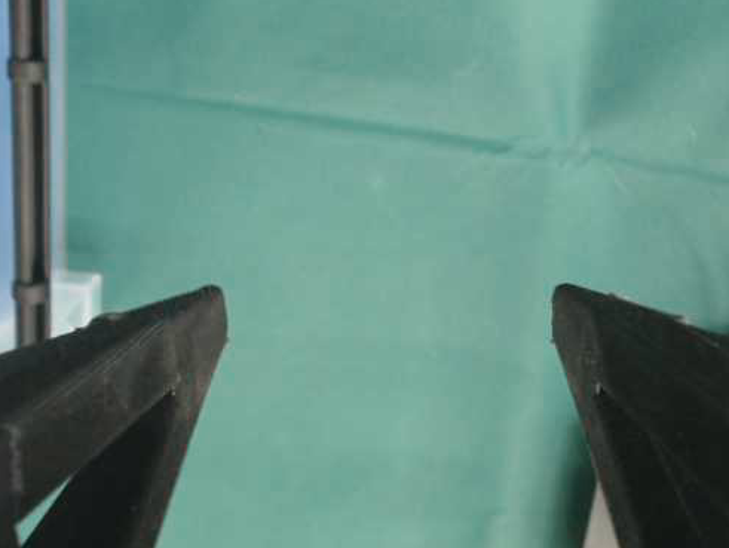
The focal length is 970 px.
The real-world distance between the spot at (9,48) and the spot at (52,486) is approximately 0.167 m.
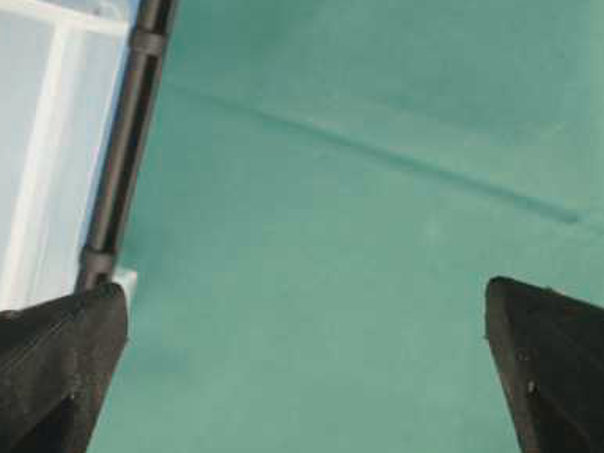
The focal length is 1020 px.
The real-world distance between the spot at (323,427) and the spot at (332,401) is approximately 0.011 m.
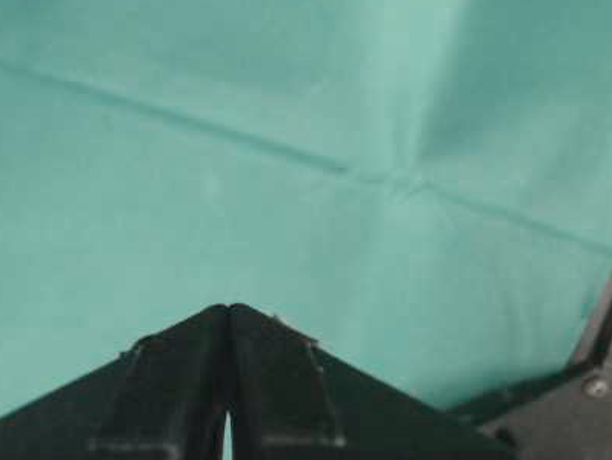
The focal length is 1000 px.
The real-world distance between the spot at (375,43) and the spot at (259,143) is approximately 0.055 m.
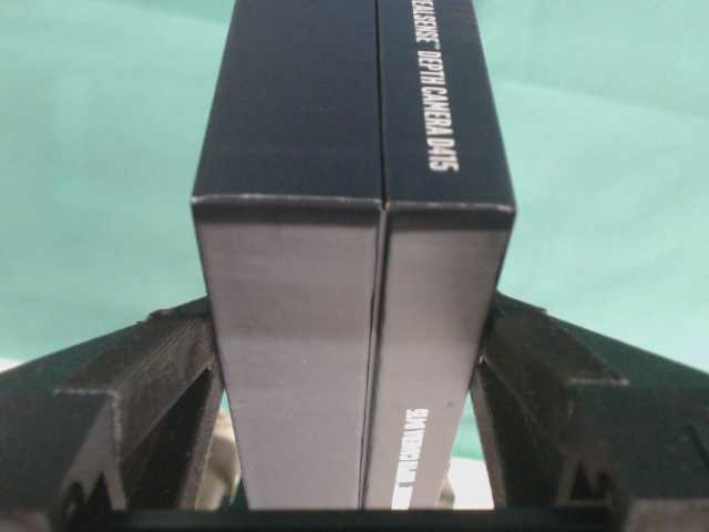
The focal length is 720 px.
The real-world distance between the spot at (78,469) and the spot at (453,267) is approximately 0.058 m.
